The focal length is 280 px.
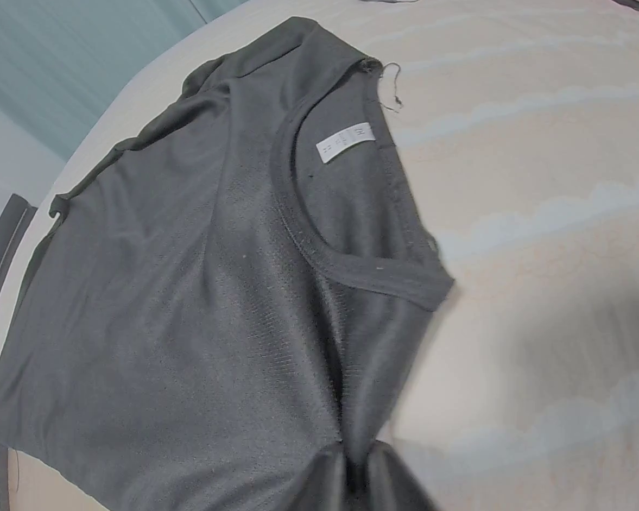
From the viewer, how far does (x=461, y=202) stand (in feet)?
0.373

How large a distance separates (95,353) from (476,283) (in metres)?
0.242

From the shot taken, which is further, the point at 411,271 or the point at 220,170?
the point at 220,170

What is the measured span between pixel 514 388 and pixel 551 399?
1.3cm

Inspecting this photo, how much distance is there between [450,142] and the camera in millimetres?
133

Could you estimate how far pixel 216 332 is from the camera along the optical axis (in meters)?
0.130

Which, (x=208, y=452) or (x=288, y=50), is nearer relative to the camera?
(x=208, y=452)

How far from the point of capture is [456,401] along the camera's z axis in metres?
0.077

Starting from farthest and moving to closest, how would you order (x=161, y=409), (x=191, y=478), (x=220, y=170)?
1. (x=220, y=170)
2. (x=161, y=409)
3. (x=191, y=478)

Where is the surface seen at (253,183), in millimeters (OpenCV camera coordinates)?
(-38, -41, 160)

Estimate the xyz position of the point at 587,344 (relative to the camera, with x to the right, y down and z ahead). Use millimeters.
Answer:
(89, 26, 66)

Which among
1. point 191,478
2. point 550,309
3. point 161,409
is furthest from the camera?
point 161,409

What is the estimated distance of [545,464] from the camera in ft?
0.178

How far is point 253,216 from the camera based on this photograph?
14.6 centimetres

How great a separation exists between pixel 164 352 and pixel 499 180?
19.0cm

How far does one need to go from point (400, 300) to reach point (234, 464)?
3.77 inches

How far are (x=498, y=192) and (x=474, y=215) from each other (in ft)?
0.055

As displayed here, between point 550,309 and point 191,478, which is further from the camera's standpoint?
point 191,478

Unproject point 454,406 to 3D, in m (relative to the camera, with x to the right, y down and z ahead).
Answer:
(0.044, 0.048, 0.076)

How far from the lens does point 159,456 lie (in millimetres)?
112

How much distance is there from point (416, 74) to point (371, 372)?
0.645ft

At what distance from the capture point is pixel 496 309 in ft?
0.282

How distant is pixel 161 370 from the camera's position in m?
0.136
